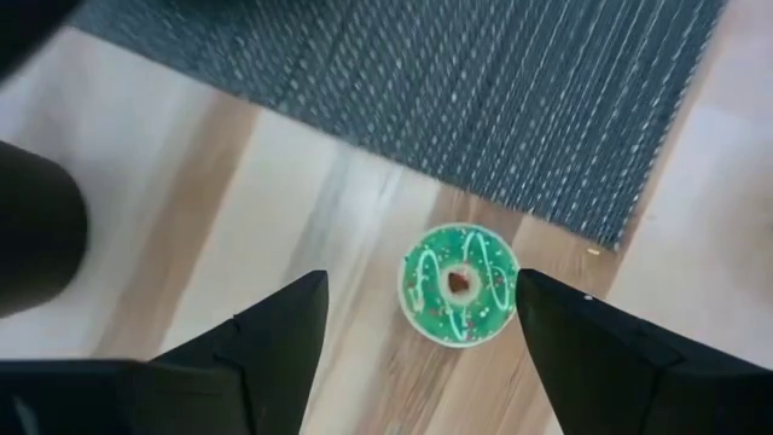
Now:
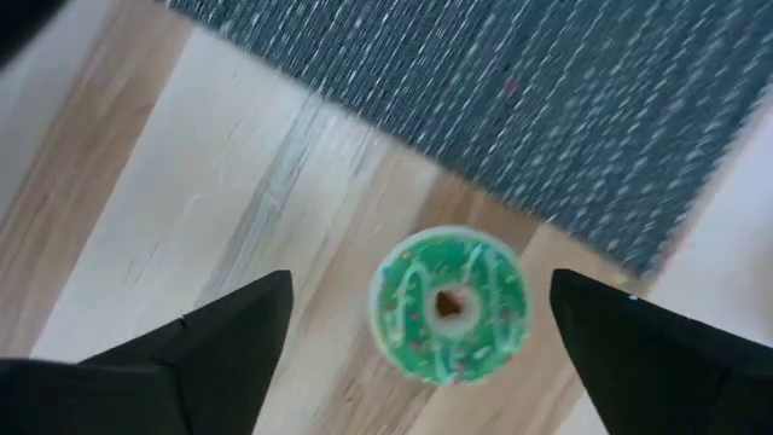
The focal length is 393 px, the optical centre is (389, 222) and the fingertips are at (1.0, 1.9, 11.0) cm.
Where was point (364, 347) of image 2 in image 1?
[399, 328]
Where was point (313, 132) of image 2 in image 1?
[347, 170]
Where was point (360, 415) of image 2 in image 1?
[402, 384]
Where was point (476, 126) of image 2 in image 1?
[464, 149]
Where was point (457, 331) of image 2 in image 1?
[465, 299]
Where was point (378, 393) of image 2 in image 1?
[414, 365]
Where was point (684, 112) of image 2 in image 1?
[621, 118]
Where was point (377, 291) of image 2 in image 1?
[402, 274]
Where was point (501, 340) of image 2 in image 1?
[499, 301]
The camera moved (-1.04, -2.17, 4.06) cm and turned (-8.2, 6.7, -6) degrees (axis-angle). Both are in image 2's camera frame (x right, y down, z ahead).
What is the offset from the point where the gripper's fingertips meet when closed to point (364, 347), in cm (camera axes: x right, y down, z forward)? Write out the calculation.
In image 1: (399, 328)
Lens distortion: small
Without the rotation = (399, 328) rotated by (8.2, -6.7, 6) degrees = (345, 268)
Shift in y = 268 − 347 = -79 px
Pixels from centre = 268 − 222 = 46 px
Depth = (focal length × move down − pixels from centre × move ahead) / shift = (393 × (-2.17) − 46 × 4.06) / (-79) = (-852.81 − 186.76) / (-79) = -1039.57 / (-79) = 13.2 cm
Right of the camera = (x − centre x) × depth / focal length = (364 − 389) × 13.2 / 393 = -0.8 cm
Down from the camera = (y − centre y) × depth / focal length = (347 − 222) × 13.2 / 393 = 4.2 cm
From the fingertips = (right, down, depth) − fingertips = (-0.8, 4.2, 13.2) − (1.0, 1.9, 11.0) = (-1.8, 2.3, 2.2) cm
Would the fingertips close on that exact spot? no
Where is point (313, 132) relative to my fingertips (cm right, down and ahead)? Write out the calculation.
In image 1: (347, 170)
Lens distortion: small
Without the rotation = (347, 170) rotated by (8.2, -6.7, 6) degrees = (307, 103)
Shift in y = 103 − 132 = -29 px
Pixels from centre = 103 − 222 = -119 px
Depth = (focal length × move down − pixels from centre × move ahead) / shift = (393 × (-2.17) − (-119) × 4.06) / (-29) = (-852.81 − (-483.14)) / (-29) = -369.67 / (-29) = 12.7 cm
Right of the camera = (x − centre x) × depth / focal length = (313 − 389) × 12.7 / 393 = -2.5 cm
Down from the camera = (y − centre y) × depth / focal length = (132 − 222) × 12.7 / 393 = -2.9 cm
From the fingertips = (right, down, depth) − fingertips = (-2.5, -2.9, 12.7) − (1.0, 1.9, 11.0) = (-3.5, -4.8, 1.7) cm
Would the fingertips close on that exact spot? no
